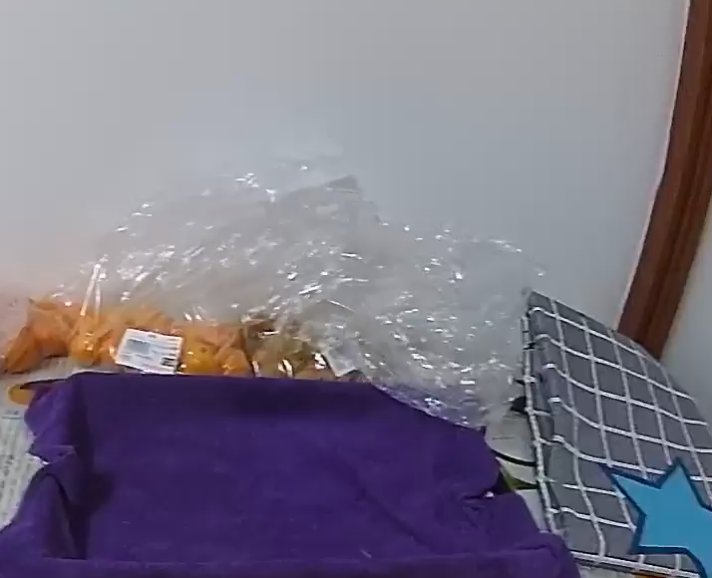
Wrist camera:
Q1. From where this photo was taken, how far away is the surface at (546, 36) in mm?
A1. roughly 663 millimetres

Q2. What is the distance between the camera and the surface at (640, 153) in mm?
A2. roughly 752 millimetres

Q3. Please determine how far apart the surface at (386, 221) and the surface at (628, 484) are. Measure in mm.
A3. roughly 373 millimetres

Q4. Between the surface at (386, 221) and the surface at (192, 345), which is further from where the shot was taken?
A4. the surface at (386, 221)

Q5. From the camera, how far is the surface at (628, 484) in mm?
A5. roughly 504 millimetres

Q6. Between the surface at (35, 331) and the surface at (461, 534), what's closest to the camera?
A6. the surface at (461, 534)

